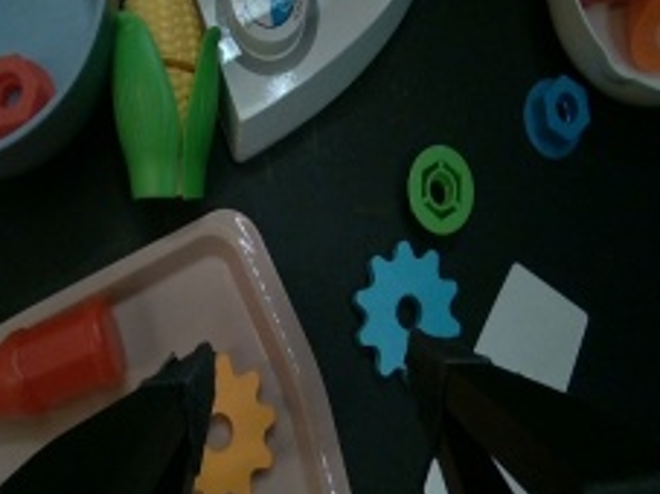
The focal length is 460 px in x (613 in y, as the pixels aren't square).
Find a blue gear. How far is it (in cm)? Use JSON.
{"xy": [405, 274], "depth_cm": 22.7}
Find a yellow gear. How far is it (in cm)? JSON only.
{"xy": [225, 472], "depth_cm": 20.7}
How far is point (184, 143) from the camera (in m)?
0.190
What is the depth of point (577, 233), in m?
0.248
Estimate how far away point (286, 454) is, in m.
0.218
